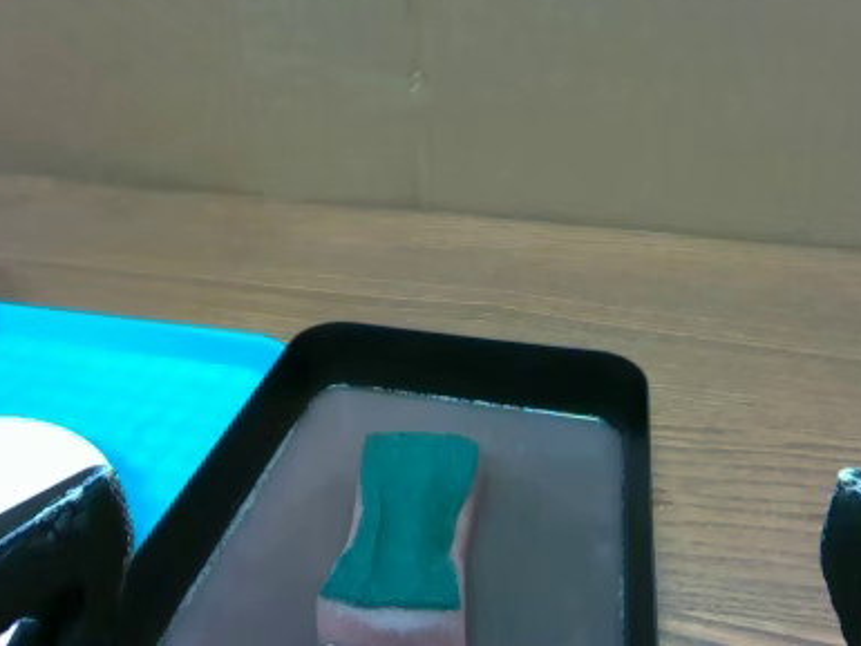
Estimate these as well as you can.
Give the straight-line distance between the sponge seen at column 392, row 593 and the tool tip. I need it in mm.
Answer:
~192 millimetres
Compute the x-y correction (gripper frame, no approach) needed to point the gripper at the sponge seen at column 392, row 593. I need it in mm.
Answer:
Left 29 millimetres, down 153 millimetres
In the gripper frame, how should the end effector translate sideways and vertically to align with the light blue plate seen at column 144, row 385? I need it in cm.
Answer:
Left 19.0 centimetres, down 17.6 centimetres
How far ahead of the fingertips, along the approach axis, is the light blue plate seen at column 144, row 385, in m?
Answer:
~0.269 metres
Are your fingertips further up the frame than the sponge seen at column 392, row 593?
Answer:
Yes
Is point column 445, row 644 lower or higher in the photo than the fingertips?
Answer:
Lower
